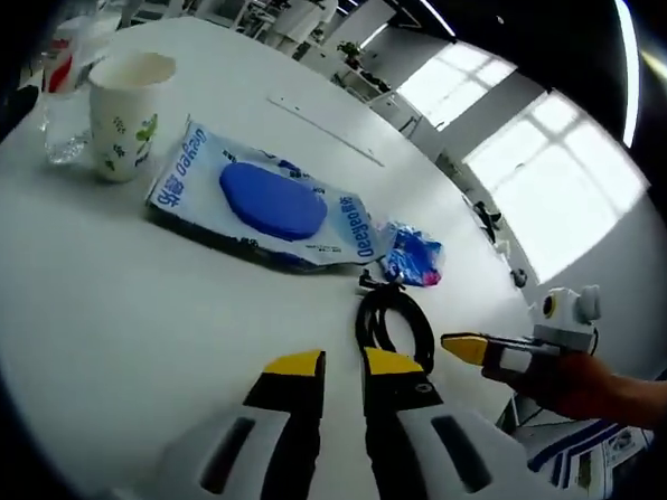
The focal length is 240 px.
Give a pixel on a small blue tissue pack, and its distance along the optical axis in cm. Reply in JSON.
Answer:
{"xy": [410, 256], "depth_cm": 31.4}

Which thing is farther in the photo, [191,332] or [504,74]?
[504,74]

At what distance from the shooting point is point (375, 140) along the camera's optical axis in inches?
23.53

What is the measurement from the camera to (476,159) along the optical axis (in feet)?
7.77

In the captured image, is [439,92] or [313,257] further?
[439,92]

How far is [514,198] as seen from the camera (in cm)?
193.8

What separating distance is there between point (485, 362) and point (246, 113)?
1.356 feet

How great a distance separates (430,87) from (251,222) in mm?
4375

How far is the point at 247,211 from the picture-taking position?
17.2cm

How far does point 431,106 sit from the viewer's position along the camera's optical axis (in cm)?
305.0

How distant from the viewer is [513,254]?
6.053 feet

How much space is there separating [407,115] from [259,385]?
12.968 ft

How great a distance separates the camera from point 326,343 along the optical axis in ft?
0.56

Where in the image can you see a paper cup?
(130, 112)

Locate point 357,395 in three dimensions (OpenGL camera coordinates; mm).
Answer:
(17, -112, -157)

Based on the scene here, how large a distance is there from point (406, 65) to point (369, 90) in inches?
73.30

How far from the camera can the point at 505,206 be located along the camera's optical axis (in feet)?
6.64

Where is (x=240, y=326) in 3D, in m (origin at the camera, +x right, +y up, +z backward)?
(-0.060, -0.048, -0.137)

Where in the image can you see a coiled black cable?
(391, 321)

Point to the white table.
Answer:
(113, 304)

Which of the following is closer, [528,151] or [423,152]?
[423,152]

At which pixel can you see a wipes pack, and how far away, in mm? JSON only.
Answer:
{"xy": [263, 201], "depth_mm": 188}
